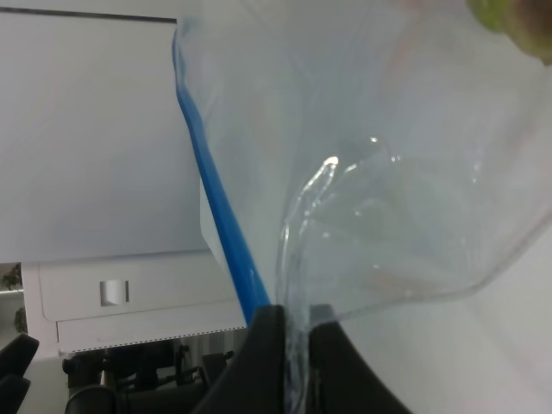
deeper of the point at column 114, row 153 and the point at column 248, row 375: the point at column 114, row 153
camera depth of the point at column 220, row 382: 8.6 cm
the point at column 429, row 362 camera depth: 29.5 cm
